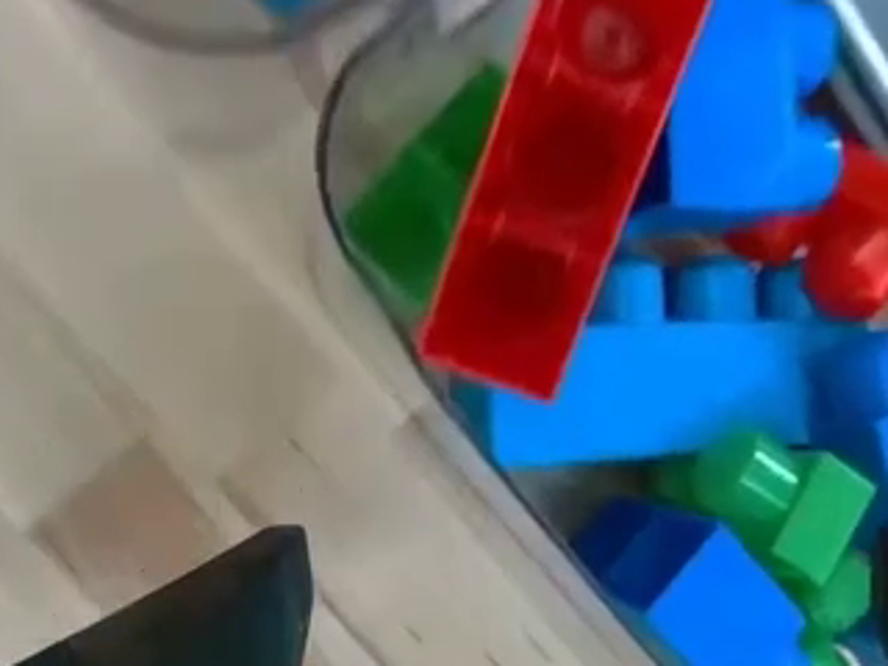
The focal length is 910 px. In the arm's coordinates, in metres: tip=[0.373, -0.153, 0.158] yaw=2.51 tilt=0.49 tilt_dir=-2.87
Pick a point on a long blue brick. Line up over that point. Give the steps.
Long blue brick: at (686, 367)
Going straight down, the gripper lands at: (374, 480)
Offset right in the picture ~ 0.085 m
Offset up in the picture ~ 0.033 m
Picture right, in the arm's axes = (cos(yaw), sin(yaw)) = (cos(2.51), sin(2.51)) = (-0.807, 0.590)
Picture up, in the arm's axes = (-sin(yaw), cos(yaw)) = (-0.590, -0.807)
Move = offset right * picture right + offset up * picture up = 0.085 * (-0.807, 0.590) + 0.033 * (-0.590, -0.807) = (-0.088, 0.024) m
New position = tip + move = (0.373, -0.153) + (-0.088, 0.024) = (0.285, -0.129) m
Length of the move = sqrt((-0.088)**2 + 0.024**2) = 0.091 m
Already lined up (within 0.02 m)? 0.091 >= 0.02, so no
